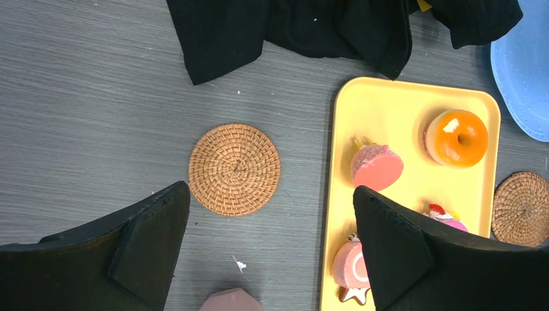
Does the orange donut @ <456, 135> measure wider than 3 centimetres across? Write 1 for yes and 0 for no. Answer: 1
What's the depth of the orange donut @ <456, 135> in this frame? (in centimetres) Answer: about 31.3 centimetres
